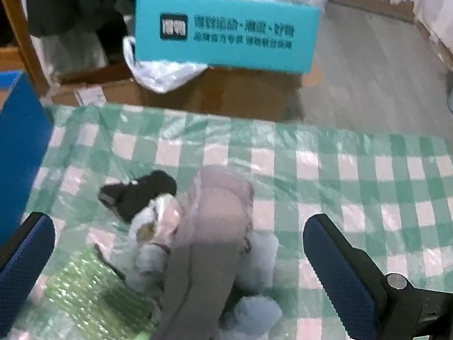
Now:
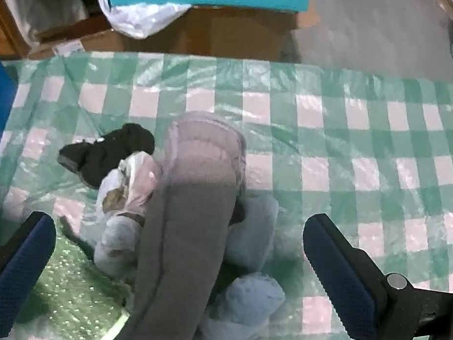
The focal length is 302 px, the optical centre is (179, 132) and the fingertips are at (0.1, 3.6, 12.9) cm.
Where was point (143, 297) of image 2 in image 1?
[175, 302]
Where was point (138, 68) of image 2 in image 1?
[164, 123]
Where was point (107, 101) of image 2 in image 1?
[136, 149]
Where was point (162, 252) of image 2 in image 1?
[190, 268]
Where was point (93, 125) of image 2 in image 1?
[124, 169]
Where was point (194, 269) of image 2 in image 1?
[214, 284]
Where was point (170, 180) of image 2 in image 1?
[196, 215]
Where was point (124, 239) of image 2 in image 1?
[154, 262]
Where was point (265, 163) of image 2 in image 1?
[268, 207]
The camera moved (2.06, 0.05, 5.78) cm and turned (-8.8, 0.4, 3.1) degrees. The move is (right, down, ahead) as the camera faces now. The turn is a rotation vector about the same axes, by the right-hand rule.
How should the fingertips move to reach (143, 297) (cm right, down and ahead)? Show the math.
Match in image 1: (175, 302)
Lens distortion: too large to triangulate
Depth by eye ~ 14.0 cm
Right of the camera ~ -1.9 cm
Down from the camera ~ 8.6 cm
From the fingertips = (right, down, depth) - fingertips = (-1.9, 8.6, 14.0) - (0.1, 3.6, 12.9) = (-2.0, 5.0, 1.1) cm
Would closing now pinch that exact spot? no
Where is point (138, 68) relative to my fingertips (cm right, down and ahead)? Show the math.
Match in image 1: (164, 123)
Lens distortion: small
Corrected for the turn = (164, 123) rotated by (8.8, -0.4, -3.1) degrees = (160, 77)
Disparity in x = 160 - 138 = 22 px
Pixels from centre = 160 - 179 = -19 px
Depth = (focal length * move right - pixels from centre * move ahead) / disparity = (302 * 2.06 - (-19) * 5.78) / 22 = (622.12 - (-109.82)) / 22 = 731.94 / 22 = 33.3 cm
Right of the camera ~ -4.6 cm
Down from the camera ~ -7.2 cm
From the fingertips = (right, down, depth) - fingertips = (-4.6, -7.2, 33.3) - (0.1, 3.6, 12.9) = (-4.7, -10.8, 20.4) cm
Would closing now pinch that exact spot? no
